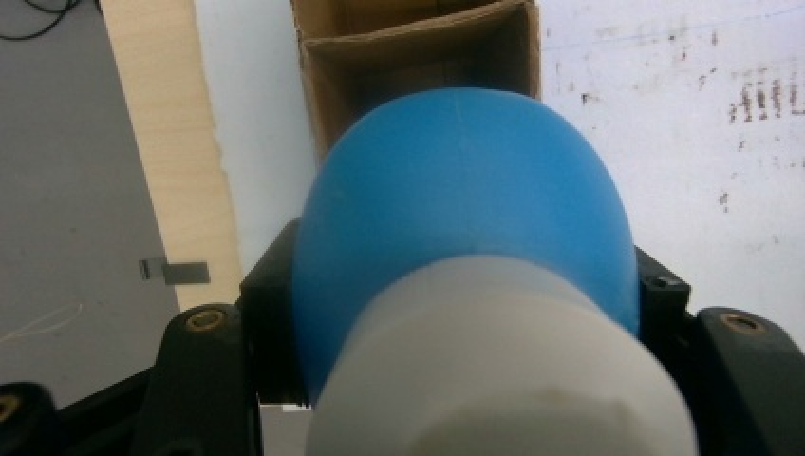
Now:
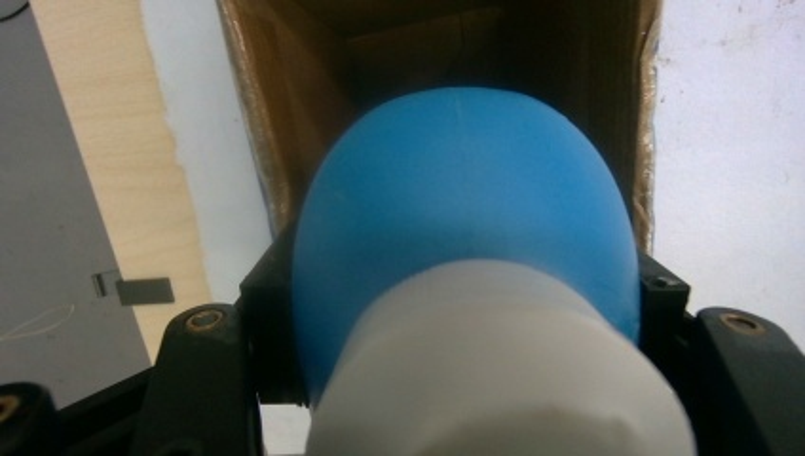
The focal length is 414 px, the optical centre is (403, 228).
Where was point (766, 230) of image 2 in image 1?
[674, 227]
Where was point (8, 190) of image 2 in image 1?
[25, 194]
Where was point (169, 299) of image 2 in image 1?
[206, 280]
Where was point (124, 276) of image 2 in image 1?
[169, 260]
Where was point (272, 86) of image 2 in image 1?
[326, 121]
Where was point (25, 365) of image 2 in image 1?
[31, 362]
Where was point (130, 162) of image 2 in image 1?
[181, 167]
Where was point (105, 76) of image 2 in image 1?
[166, 100]
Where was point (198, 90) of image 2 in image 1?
[241, 112]
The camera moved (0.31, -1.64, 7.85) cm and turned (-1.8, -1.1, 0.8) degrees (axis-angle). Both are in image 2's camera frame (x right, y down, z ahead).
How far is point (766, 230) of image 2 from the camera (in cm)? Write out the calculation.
In image 1: (674, 227)
Lens distortion: small
With the camera's turn undone = (674, 227) rotated by (1.8, 1.1, -0.8) degrees = (686, 210)
Parallax in x = 686 - 766 = -80 px
Pixels from centre = 686 - 403 = 283 px
Depth = (focal length · move right - pixels from centre · move ahead) / parallax = (414 · 0.31 - 283 · 7.85) / (-80) = (128.34 - 2221.55) / (-80) = -2093.21 / (-80) = 26.2 cm
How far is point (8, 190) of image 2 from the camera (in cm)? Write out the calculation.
In image 1: (25, 194)
Lens distortion: small
With the camera's turn undone = (25, 194) rotated by (1.8, 1.1, -0.8) degrees = (38, 187)
Parallax in x = 38 - 8 = 30 px
Pixels from centre = 38 - 403 = -365 px
Depth = (focal length · move right - pixels from centre · move ahead) / parallax = (414 · 0.31 - (-365) · 7.85) / 30 = (128.34 - (-2865.25)) / 30 = 2993.59 / 30 = 99.8 cm
